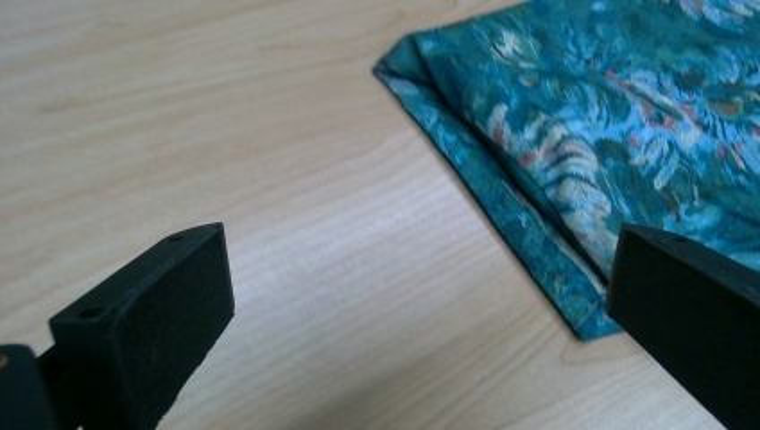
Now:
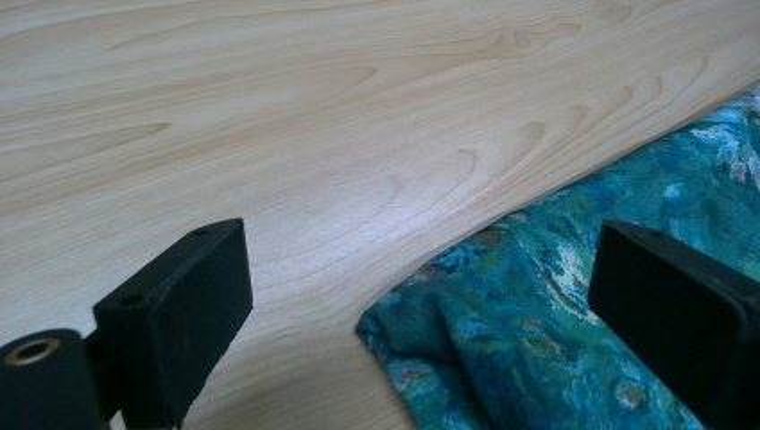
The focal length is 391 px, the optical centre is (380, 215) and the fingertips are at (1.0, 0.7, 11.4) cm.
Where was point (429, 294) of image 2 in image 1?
[410, 36]
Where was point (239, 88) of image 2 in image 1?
out of view
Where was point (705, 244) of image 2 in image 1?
[625, 40]
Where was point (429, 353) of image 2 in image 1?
[413, 76]
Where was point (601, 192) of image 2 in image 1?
[538, 4]
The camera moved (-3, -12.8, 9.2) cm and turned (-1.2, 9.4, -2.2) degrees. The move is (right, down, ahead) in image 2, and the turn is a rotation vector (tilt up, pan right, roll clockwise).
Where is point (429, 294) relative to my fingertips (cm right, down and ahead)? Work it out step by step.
In image 1: (410, 36)
Lens distortion: small
Corrected for the turn = (410, 36) rotated by (1.2, -9.4, 2.2) degrees = (353, 26)
Disparity in y = 26 - 294 = -268 px
Pixels from centre = 26 - 215 = -189 px
Depth = (focal length * move down - pixels from centre * move ahead) / disparity = (391 * (-12.8) - (-189) * 9.2) / (-268) = (-5004.8 - (-1738.8)) / (-268) = -3266 / (-268) = 12.2 cm
Right of the camera = (x - centre x) * depth / focal length = (429 - 380) * 12.2 / 391 = 1.5 cm
Down from the camera = (y - centre y) * depth / focal length = (294 - 215) * 12.2 / 391 = 2.5 cm
From the fingertips = (right, down, depth) - fingertips = (1.5, 2.5, 12.2) - (1.0, 0.7, 11.4) = (0.5, 1.8, 0.8) cm
If I closed now, would that point be between the fingertips? no
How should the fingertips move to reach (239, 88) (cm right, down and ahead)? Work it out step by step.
In image 1: out of view, so can't triangulate
Depth ≈ 17.0 cm
Right of the camera = (x - centre x) * depth / focal length = (239 - 380) * 17.0 / 391 = -6.1 cm
Down from the camera = (y - centre y) * depth / focal length = (88 - 215) * 17.0 / 391 = -5.5 cm
From the fingertips = (right, down, depth) - fingertips = (-6.1, -5.5, 17.0) - (1.0, 0.7, 11.4) = (-7.1, -6.2, 5.6) cm
If I closed now, would that point be between the fingertips? no
